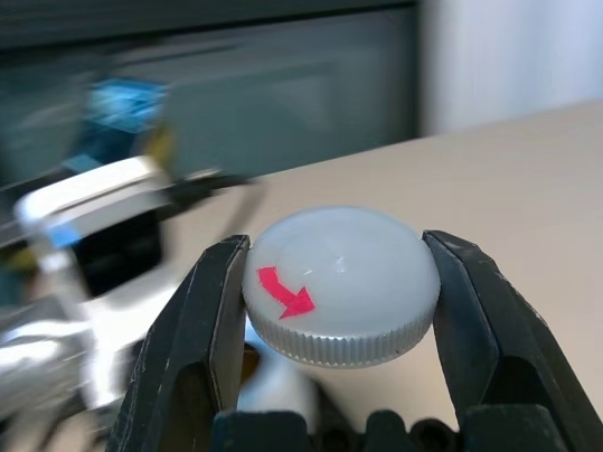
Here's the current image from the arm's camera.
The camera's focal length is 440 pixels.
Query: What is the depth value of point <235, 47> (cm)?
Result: 134.9
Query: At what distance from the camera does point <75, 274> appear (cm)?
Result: 18.8
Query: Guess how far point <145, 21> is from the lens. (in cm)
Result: 121.7
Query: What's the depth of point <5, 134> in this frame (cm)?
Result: 113.6
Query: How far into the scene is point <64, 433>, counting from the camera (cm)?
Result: 33.7
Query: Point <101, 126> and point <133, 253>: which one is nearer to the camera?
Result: point <133, 253>
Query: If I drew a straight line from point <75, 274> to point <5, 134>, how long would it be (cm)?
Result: 119.1
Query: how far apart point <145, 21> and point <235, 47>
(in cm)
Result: 26.5
